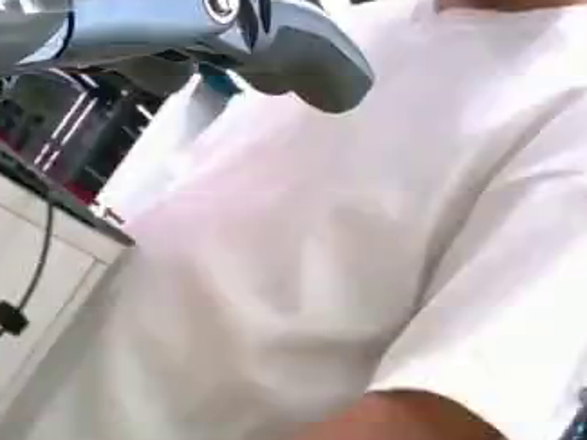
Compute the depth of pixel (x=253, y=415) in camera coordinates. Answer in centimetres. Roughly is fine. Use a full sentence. The camera is separated from pixel (x=253, y=415) by 61 cm.
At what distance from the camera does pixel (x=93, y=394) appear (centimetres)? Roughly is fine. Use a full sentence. The distance between the lens and pixel (x=93, y=394) is 64 cm.
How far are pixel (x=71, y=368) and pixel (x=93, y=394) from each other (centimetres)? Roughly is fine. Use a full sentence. The direct distance between pixel (x=71, y=368) and pixel (x=93, y=394) works out to 3 cm.
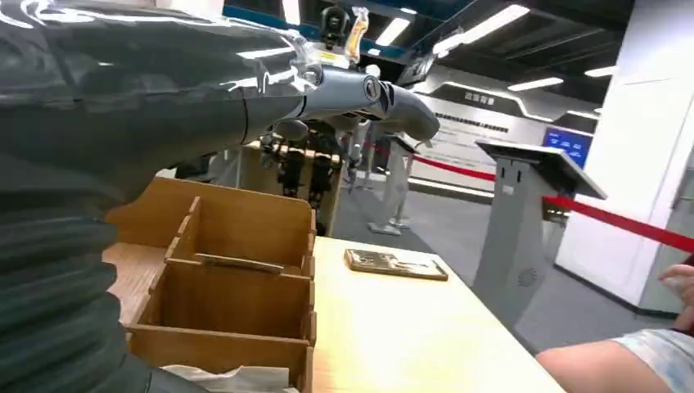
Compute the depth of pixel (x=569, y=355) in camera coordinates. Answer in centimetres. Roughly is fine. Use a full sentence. The camera is separated from pixel (x=569, y=355) by 70 cm.
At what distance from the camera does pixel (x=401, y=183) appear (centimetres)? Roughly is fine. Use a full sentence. The distance between the lens and pixel (x=401, y=183) is 361 cm.
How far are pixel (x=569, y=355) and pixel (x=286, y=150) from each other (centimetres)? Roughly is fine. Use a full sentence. The direct distance between pixel (x=569, y=355) and pixel (x=286, y=150) works out to 184 cm.
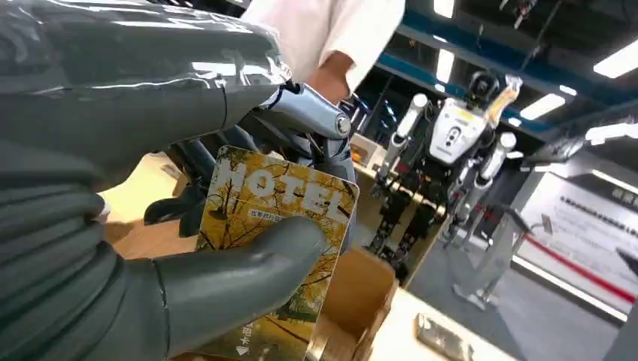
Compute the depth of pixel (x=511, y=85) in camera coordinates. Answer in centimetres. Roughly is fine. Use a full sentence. The camera is separated from pixel (x=511, y=85) by 178 cm.
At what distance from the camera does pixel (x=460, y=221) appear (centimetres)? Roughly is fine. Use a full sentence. The distance between the lens and pixel (x=460, y=221) is 199 cm.
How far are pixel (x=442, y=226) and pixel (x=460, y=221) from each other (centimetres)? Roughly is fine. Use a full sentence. The direct distance between pixel (x=442, y=226) and pixel (x=460, y=221) works out to 16 cm.
